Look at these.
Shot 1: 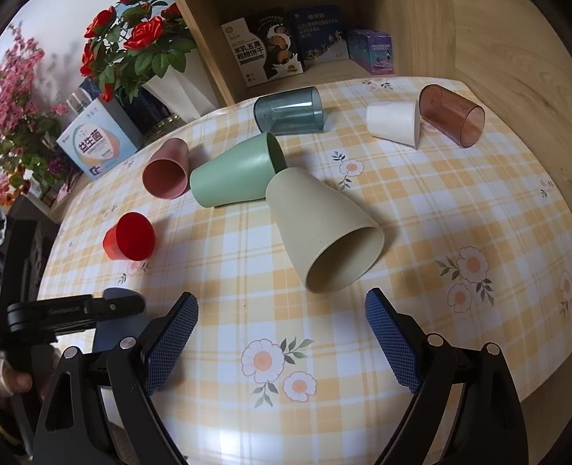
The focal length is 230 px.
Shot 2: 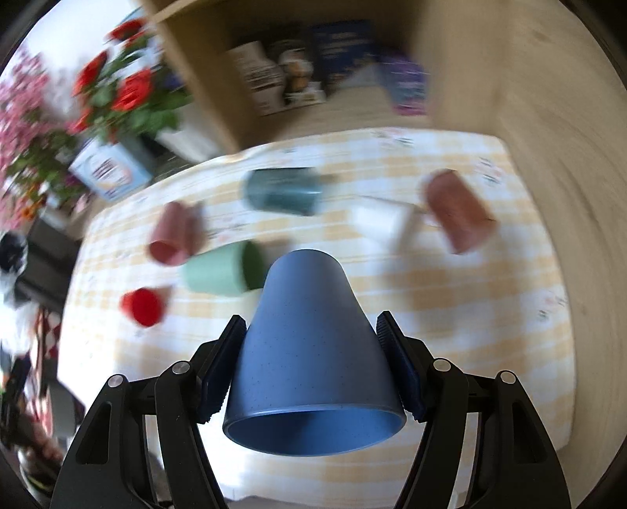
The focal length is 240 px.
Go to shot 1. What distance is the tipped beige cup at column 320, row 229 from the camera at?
about 152 mm
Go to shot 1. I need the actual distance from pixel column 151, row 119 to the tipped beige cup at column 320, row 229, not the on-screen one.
about 785 mm
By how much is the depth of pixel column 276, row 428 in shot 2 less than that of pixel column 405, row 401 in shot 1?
34 mm
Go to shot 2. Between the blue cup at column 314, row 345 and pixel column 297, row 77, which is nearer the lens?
the blue cup at column 314, row 345
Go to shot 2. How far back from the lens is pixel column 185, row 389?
about 63 mm
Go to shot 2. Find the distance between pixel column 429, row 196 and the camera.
about 286 mm
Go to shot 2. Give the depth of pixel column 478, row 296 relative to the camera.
about 245 mm
